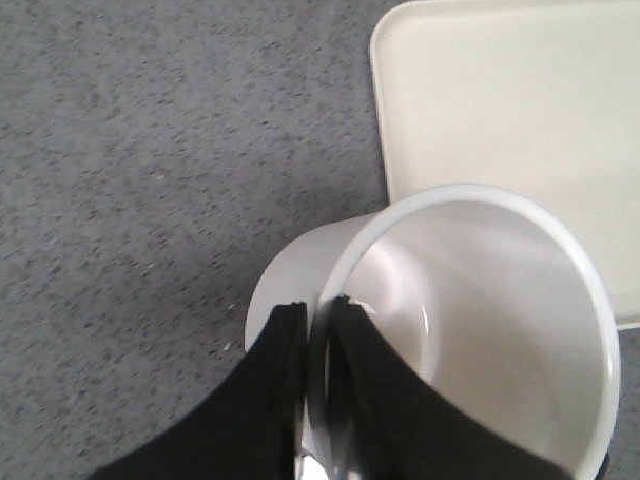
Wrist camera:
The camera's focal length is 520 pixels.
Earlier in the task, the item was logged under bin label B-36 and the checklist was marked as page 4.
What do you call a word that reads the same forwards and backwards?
A palindrome
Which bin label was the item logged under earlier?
The item was logged under bin label B-36.
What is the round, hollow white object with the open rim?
A cup
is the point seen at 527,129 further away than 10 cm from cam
yes
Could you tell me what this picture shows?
A close-up view of a white cup near dark gripper fingers, with a cream-coloured tray-like object on a speckled dark grey surface.
